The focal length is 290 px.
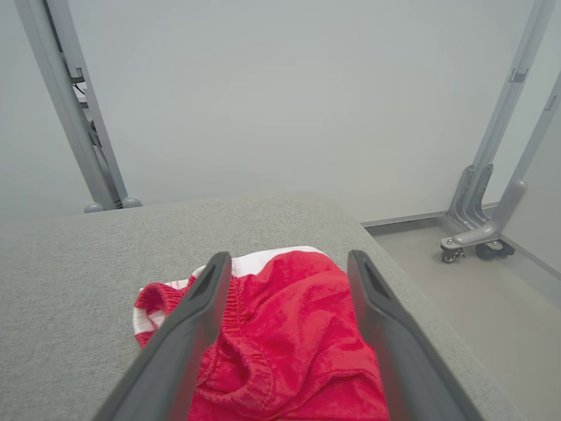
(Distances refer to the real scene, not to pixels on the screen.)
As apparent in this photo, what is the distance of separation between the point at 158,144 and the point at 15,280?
417 mm

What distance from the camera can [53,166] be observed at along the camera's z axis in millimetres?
577

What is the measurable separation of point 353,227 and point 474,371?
202 mm

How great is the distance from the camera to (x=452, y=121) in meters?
0.77

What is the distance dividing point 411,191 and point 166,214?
73.0 centimetres

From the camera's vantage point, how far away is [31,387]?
16.6 centimetres

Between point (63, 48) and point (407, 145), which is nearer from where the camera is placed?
point (63, 48)

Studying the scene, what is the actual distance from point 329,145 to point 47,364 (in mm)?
651

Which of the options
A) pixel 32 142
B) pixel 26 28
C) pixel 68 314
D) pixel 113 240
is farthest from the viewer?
pixel 32 142

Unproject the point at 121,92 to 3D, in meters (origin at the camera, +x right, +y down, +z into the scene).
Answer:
(-0.294, -0.218, 0.553)

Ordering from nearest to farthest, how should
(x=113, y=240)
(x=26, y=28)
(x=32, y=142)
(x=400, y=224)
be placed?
(x=113, y=240) → (x=26, y=28) → (x=32, y=142) → (x=400, y=224)

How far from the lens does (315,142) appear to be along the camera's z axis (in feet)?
2.30

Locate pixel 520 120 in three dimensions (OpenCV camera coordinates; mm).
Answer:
(647, -245, 774)

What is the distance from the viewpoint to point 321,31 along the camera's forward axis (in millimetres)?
586

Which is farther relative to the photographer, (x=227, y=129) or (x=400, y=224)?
(x=400, y=224)

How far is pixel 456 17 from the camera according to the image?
24.92 inches

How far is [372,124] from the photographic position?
714mm

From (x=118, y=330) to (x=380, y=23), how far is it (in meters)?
0.69

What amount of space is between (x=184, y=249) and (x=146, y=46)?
1.389ft

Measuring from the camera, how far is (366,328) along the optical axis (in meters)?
0.08

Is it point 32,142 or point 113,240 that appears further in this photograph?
point 32,142

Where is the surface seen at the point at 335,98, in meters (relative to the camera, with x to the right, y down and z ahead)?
(0.120, -0.247, 0.660)

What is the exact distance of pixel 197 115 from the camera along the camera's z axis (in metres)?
0.61
